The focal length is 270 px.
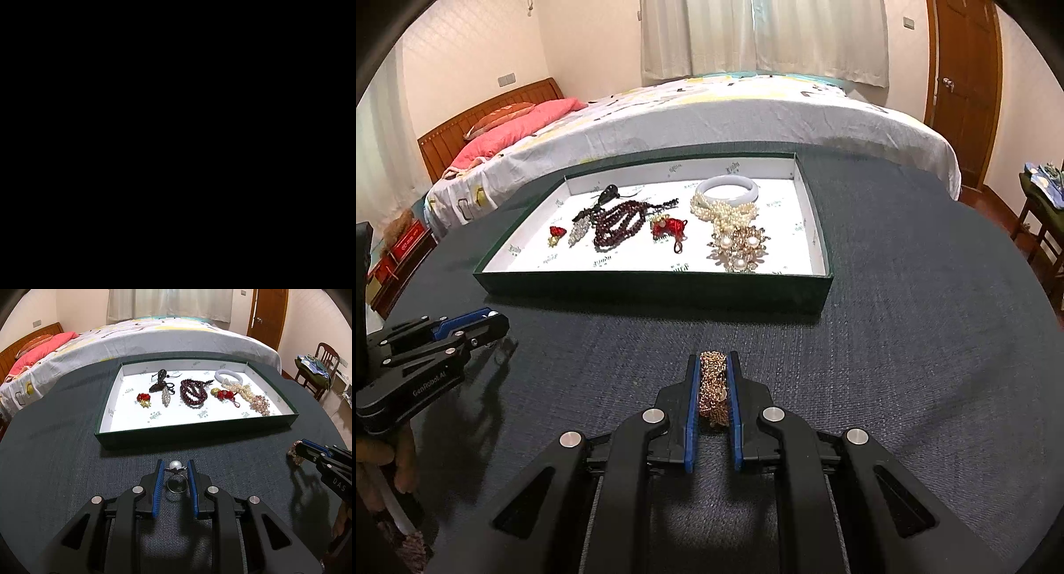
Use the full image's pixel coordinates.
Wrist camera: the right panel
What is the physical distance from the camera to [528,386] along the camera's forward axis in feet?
0.495

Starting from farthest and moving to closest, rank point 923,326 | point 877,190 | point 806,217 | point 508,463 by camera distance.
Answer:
point 877,190 > point 806,217 > point 923,326 > point 508,463

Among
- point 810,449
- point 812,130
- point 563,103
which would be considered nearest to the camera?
point 810,449

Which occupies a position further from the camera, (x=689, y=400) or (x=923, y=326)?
(x=923, y=326)

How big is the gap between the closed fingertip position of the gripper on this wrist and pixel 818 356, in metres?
0.064

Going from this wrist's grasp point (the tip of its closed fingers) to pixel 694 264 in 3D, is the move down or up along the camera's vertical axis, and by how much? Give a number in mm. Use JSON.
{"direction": "up", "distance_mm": 61}

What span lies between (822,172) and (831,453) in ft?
1.198

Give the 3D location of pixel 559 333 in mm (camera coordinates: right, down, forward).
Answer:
(-116, 28, 181)

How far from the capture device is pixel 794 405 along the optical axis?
132 mm

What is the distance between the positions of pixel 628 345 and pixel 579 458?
0.113 meters

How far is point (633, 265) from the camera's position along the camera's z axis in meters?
0.218

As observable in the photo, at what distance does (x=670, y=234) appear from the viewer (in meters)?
0.241

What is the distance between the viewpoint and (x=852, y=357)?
14.5cm

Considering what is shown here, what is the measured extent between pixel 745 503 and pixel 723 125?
1.789 ft

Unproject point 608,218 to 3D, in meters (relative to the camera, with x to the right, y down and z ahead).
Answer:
(-0.111, -0.082, 0.264)

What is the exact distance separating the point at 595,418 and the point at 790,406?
11.1cm

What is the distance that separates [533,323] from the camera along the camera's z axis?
0.189 m

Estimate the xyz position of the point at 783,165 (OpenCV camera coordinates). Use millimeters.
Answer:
(81, -154, 285)

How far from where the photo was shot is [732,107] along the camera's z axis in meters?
0.421

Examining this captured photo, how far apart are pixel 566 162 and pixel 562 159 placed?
2.0 cm

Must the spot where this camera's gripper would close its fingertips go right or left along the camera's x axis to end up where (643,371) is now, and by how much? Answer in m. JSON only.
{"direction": "left", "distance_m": 0.043}

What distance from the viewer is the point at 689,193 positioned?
0.960 ft

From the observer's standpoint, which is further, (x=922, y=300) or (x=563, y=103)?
(x=563, y=103)

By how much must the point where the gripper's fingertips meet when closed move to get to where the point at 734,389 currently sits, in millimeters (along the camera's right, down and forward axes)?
(7, -2, -33)

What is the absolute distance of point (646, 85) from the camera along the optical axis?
4.764 feet

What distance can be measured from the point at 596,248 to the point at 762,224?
159 mm

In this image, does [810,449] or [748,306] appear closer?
[810,449]
